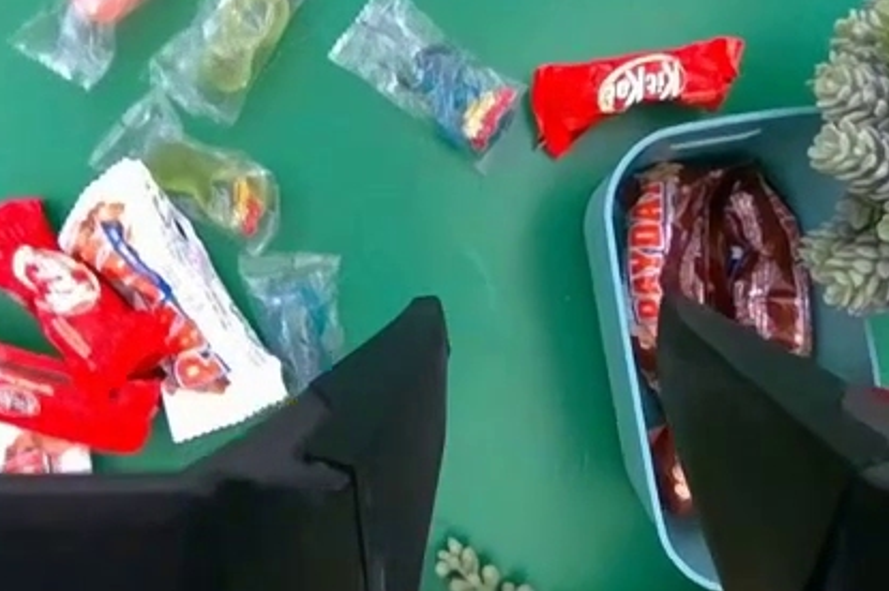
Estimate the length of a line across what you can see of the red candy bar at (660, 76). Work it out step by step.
Real size ≈ 8.4 cm
Opposite edges: (536, 115), (741, 52)
Apparent size = √((741 − 536)² + (115 − 52)²) = 214 px
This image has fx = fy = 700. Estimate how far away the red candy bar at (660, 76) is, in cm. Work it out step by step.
Depth = focal length × real size / apparent size = 700 × 8.4 / 214 = 27.5 cm
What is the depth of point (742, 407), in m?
0.078
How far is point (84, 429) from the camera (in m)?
0.237
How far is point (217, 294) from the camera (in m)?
0.247
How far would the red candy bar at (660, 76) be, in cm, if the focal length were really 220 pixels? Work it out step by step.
Depth = focal length × real size / apparent size = 220 × 8.4 / 214 = 8.6 cm
